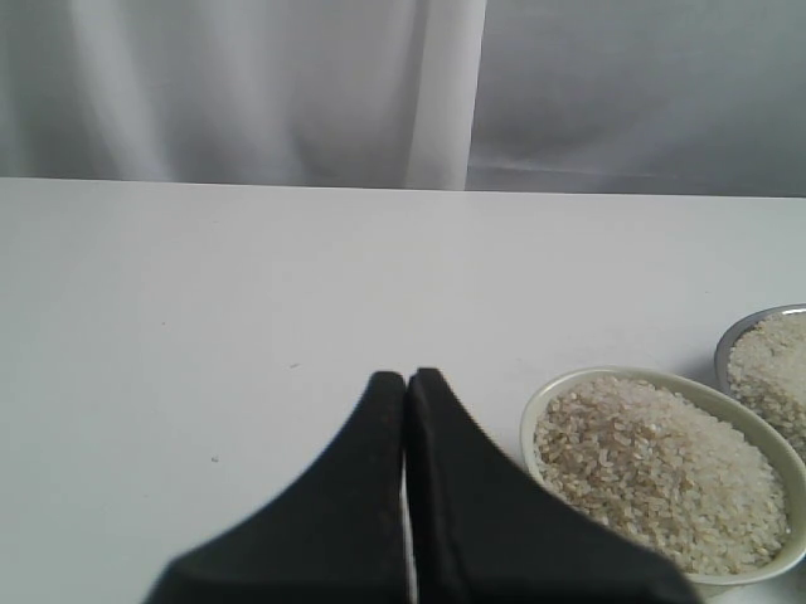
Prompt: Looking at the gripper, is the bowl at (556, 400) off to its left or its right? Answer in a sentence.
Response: The bowl at (556, 400) lies to the gripper's right.

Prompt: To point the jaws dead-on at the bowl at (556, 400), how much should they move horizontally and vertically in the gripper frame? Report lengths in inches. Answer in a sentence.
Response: The sideways and vertical offset from the gripper's axis to the bowl at (556, 400) is 3.2 inches to the right and 4.2 inches down.

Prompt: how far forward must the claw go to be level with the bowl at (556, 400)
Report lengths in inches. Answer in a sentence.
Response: Only counting the approach direction, the bowl at (556, 400) is forward of the fingertip plane by 7.2 inches.

